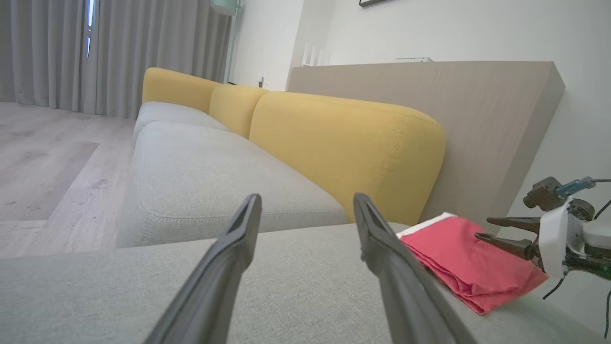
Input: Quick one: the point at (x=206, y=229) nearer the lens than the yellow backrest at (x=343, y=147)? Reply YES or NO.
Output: YES.
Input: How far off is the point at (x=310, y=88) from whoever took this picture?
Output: 153.3 centimetres.
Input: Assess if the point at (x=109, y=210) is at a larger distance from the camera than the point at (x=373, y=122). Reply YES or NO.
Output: YES.
